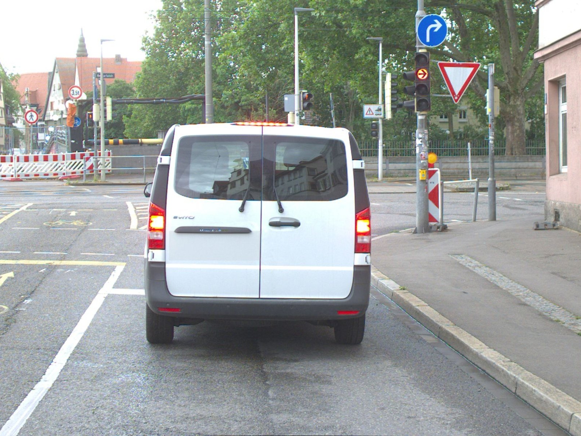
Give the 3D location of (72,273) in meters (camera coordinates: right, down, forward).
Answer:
(-2.87, 0.72, 16.35)

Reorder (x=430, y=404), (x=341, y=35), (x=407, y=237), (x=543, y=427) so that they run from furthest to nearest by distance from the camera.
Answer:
(x=341, y=35)
(x=407, y=237)
(x=430, y=404)
(x=543, y=427)

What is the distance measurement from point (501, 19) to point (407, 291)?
44.3 meters

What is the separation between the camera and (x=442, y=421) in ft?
25.7

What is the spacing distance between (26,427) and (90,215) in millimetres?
20213

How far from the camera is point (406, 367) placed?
9737mm

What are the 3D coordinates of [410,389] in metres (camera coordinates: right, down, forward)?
(0.86, 1.22, 8.94)

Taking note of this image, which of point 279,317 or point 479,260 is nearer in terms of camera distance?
point 279,317

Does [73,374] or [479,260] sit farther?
[479,260]

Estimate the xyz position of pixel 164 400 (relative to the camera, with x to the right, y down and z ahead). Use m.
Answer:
(-0.84, 1.21, 8.32)

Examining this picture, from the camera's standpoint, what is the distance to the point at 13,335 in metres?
11.4

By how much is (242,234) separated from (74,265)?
311 inches

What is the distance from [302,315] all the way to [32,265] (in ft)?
26.9

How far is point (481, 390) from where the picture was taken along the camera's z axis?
29.0 ft

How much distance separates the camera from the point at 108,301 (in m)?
13.6

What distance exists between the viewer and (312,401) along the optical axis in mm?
8440

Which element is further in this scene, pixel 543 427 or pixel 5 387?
pixel 5 387

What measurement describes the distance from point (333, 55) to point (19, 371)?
134 ft

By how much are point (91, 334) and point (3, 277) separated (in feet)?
16.0

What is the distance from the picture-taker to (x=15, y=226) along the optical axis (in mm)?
23957

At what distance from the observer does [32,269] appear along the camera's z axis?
16764mm

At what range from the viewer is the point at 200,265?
31.7ft

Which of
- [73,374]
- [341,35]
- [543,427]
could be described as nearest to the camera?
[543,427]
